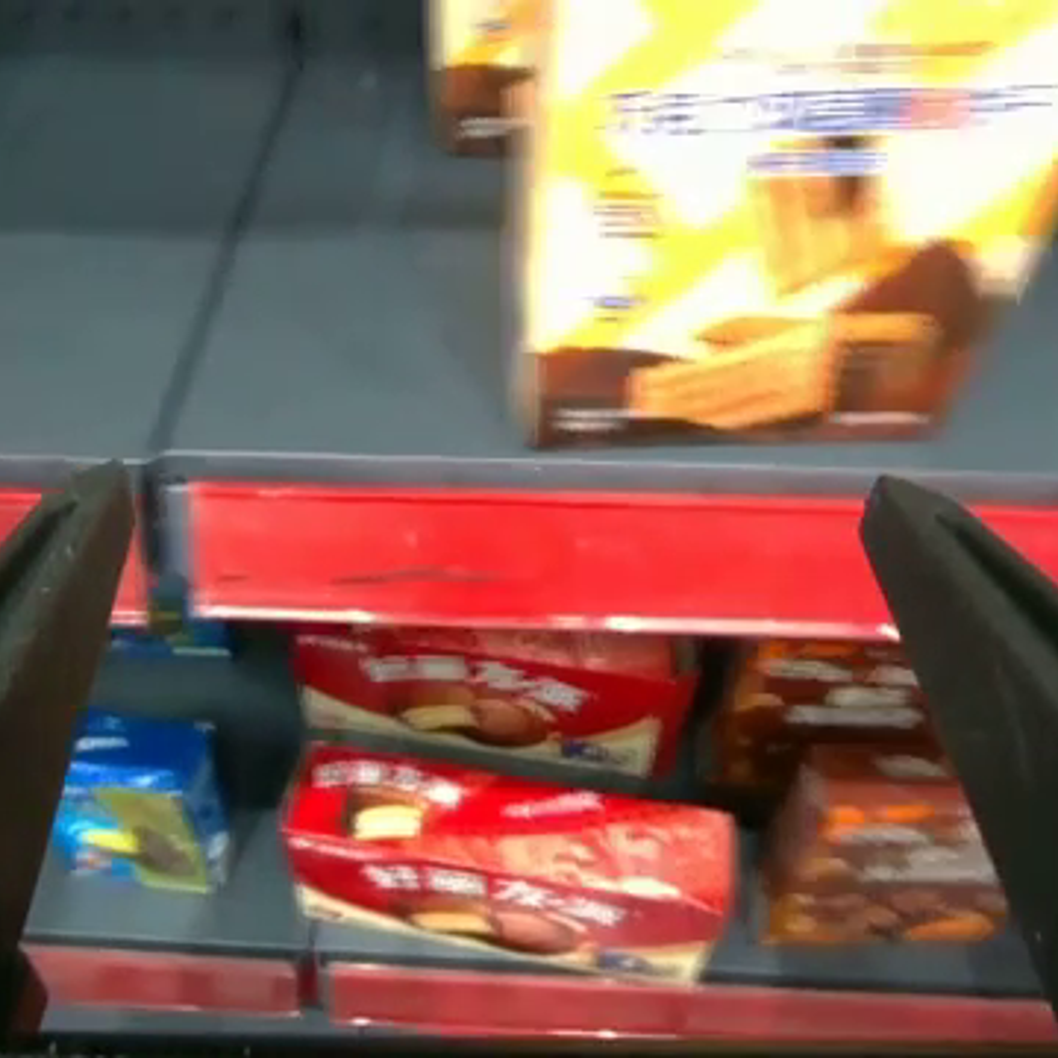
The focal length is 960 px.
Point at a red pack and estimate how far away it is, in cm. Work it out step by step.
Position in the image: (568, 877)
Endpoints: (287, 827), (733, 904)
Span in pixels = √((733 − 287)² + (904 − 827)²) = 453 px
Physical span ≈ 24.2 cm
Distance from the camera = focal length × physical span ÷ span in pixels = 960 × 24.2 ÷ 453 = 51.3 cm
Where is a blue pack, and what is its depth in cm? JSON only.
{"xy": [142, 827], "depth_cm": 56.7}
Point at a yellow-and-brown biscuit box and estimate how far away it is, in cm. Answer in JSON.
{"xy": [809, 157], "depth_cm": 21.4}
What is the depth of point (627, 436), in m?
0.28
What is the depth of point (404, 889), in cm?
54.6
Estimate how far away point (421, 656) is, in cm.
61.2
